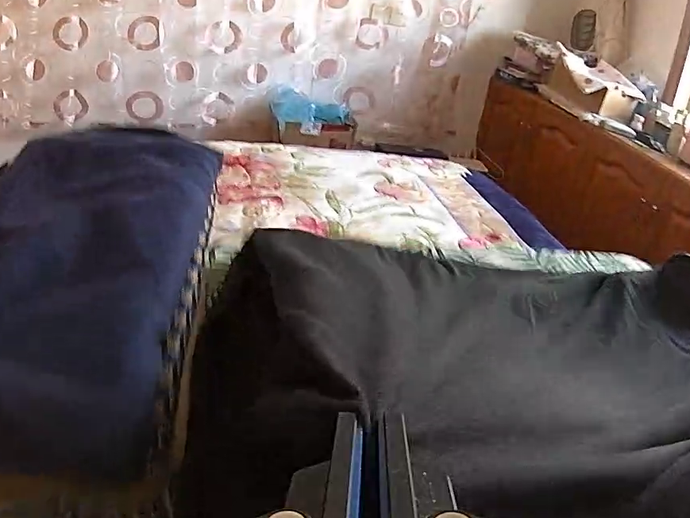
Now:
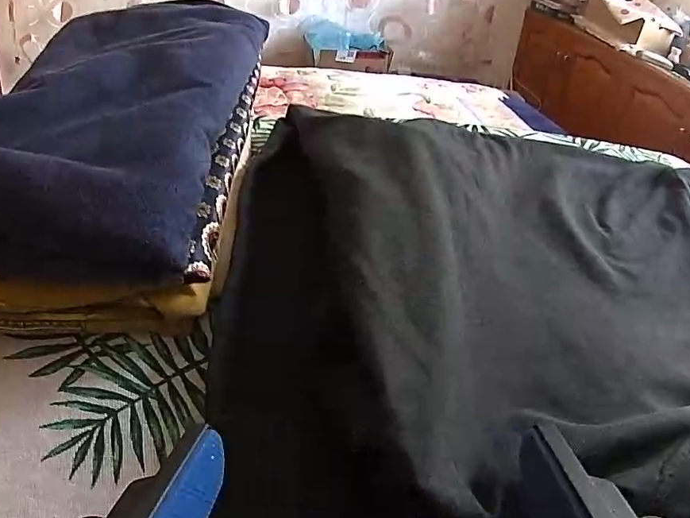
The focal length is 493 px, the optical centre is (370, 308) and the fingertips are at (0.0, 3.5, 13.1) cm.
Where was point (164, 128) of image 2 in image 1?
[114, 326]
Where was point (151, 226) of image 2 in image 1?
[111, 442]
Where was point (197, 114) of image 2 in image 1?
[146, 305]
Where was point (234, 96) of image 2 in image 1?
[185, 261]
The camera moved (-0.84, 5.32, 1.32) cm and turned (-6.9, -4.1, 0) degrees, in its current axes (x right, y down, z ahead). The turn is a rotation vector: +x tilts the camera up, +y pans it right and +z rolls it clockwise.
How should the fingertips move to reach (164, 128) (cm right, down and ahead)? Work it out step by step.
Same point in image 1: (114, 326)
Lens distortion: too large to triangulate
Depth: about 16.2 cm
Right of the camera: about -7.6 cm
Down from the camera: about -6.7 cm
Offset = (right, down, depth) - fingertips = (-7.6, -6.7, 16.2) - (0.0, 3.5, 13.1) = (-7.6, -10.2, 3.1) cm
Between the fingers? no
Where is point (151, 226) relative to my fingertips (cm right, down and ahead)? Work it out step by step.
Same point in image 1: (111, 442)
Lens distortion: too large to triangulate
Depth: about 14.0 cm
Right of the camera: about -6.8 cm
Down from the camera: about -2.5 cm
Offset = (right, down, depth) - fingertips = (-6.8, -2.5, 14.0) - (0.0, 3.5, 13.1) = (-6.8, -6.0, 0.9) cm
Between the fingers? no
